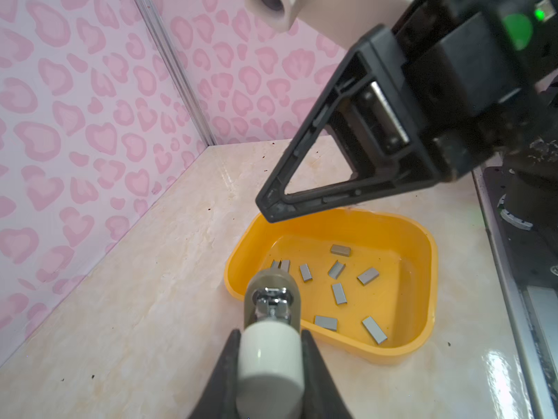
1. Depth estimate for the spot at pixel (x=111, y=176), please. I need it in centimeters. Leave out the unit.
57.2
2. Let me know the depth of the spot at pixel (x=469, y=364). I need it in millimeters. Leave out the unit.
240
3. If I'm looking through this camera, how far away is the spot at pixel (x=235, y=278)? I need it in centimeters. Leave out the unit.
32.9
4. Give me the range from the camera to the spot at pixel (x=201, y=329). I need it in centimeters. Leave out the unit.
33.9
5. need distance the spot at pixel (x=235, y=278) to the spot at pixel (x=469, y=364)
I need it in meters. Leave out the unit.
0.270
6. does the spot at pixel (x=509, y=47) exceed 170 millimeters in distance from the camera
no
